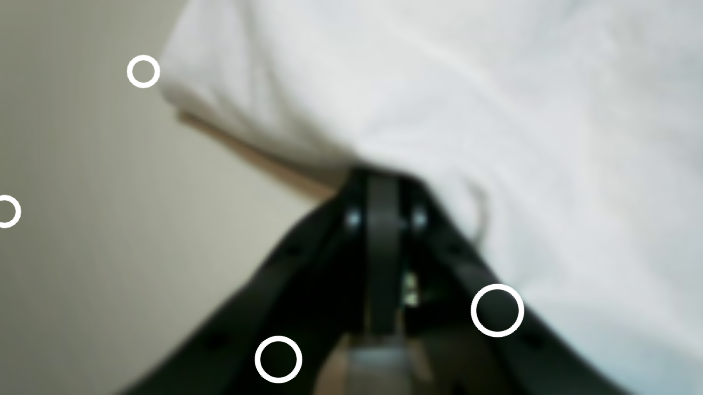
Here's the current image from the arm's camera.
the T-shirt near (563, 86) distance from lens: 12.4 centimetres
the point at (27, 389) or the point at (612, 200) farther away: the point at (27, 389)
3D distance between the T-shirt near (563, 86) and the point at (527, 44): 1.8 centimetres
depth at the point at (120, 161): 16.4 centimetres
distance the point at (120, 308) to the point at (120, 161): 5.7 centimetres
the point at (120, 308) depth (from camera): 16.1 centimetres
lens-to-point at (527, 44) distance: 12.4 centimetres
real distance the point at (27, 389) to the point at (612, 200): 23.7 centimetres
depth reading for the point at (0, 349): 17.9 centimetres
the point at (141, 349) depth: 15.8 centimetres
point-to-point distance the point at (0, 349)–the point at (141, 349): 7.3 centimetres
